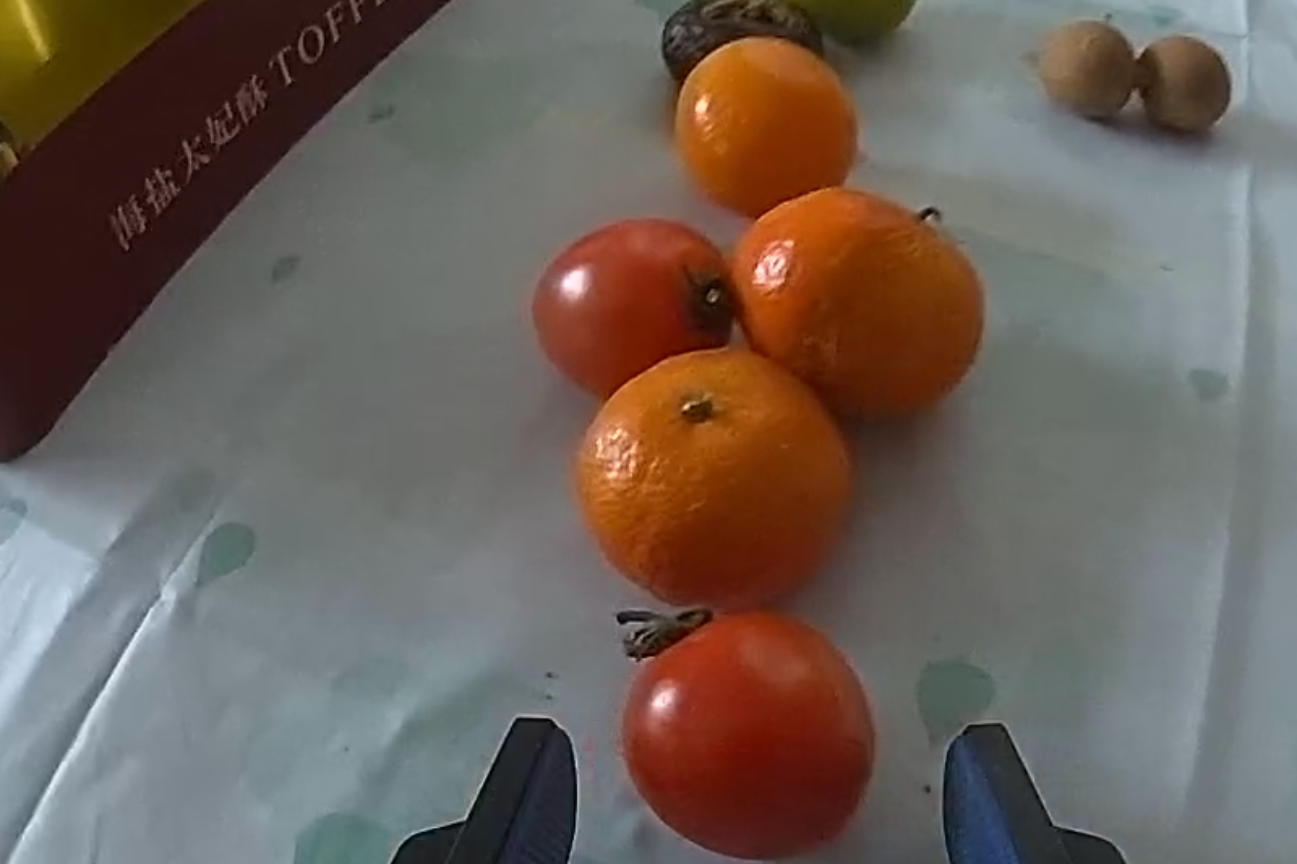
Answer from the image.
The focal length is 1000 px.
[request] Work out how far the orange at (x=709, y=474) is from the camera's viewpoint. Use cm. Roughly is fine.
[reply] The orange at (x=709, y=474) sits about 13 centimetres away.
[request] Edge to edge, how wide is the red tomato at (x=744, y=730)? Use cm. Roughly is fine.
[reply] Maybe 3 centimetres.
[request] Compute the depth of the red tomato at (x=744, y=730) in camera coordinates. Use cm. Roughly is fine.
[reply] The depth is 11 centimetres.
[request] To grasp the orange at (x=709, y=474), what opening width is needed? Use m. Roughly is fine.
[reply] Roughly 0.04 metres.
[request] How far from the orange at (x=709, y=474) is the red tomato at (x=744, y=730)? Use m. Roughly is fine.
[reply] approx 0.03 metres
